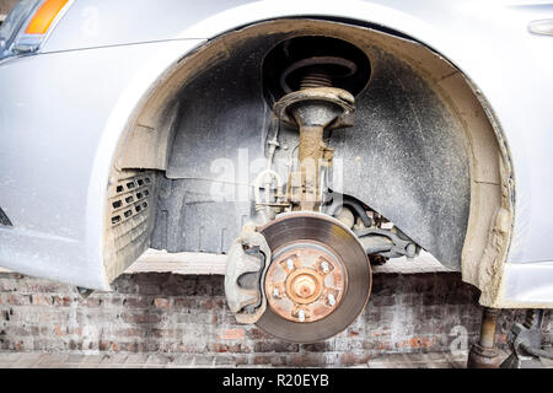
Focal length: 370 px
the depth at the wheel arch? I need it in centimetres.
roughly 70.1 centimeters
I'd like the distance from the camera to the brake rotor. I need it in centimetres.
roughly 71.7 centimeters
How far does the brake caliper lie from the point of view of this shot? I need it in centimetres.
roughly 70.8 centimeters
